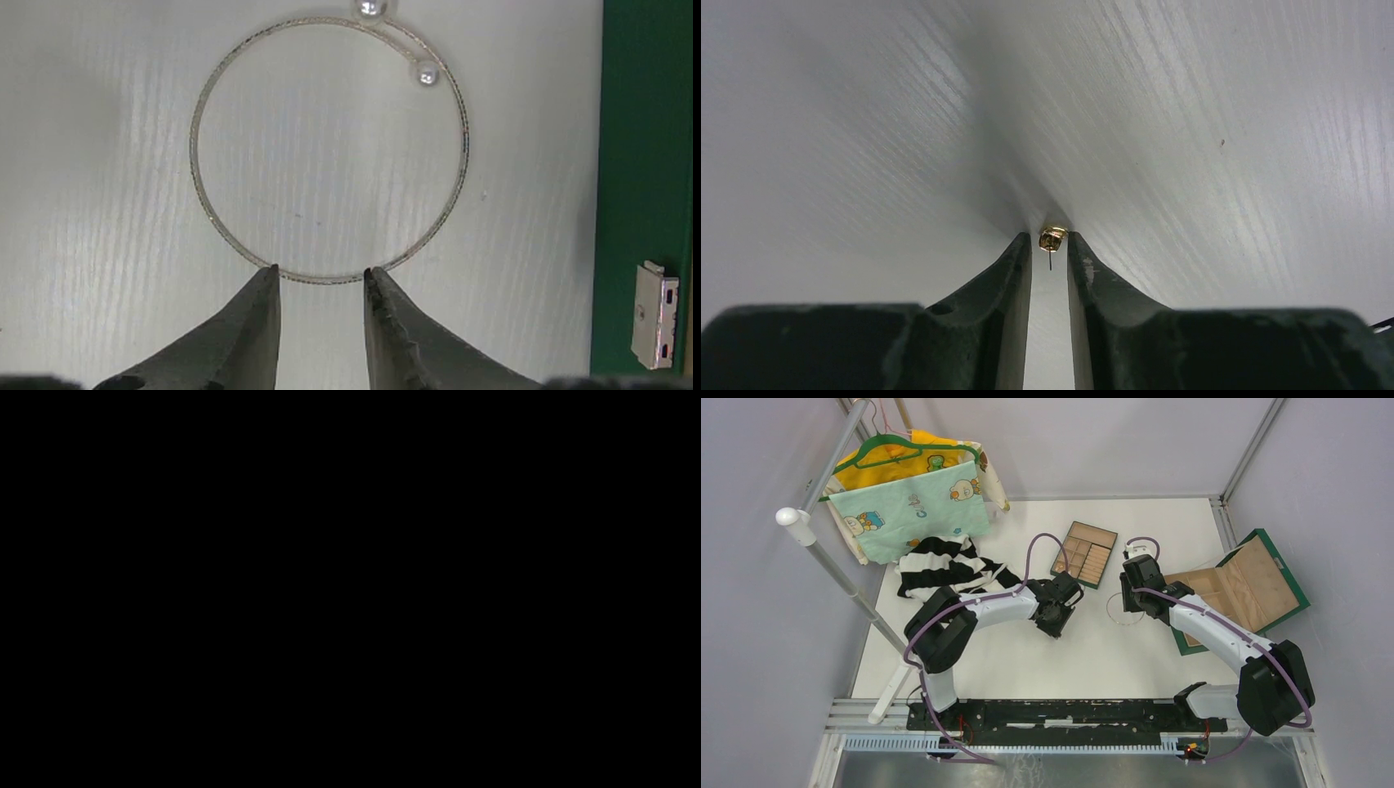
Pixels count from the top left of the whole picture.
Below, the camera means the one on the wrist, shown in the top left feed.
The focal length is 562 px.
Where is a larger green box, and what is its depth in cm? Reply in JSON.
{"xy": [635, 161], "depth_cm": 20.2}
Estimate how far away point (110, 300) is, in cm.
23.8
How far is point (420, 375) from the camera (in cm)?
7.6
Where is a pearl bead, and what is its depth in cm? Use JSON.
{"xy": [371, 1], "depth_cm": 20.7}
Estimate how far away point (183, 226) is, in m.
0.232
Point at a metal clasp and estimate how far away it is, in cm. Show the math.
Location: (654, 316)
Edge pixels: (634, 314), (675, 317)
Size in pixels = sqrt((675 - 634)^2 + (317 - 314)^2) = 41 px
True size ≈ 1.3 cm
Depth = focal length * true size / size in pixels = 562 * 1.3 / 41 = 17.8 cm
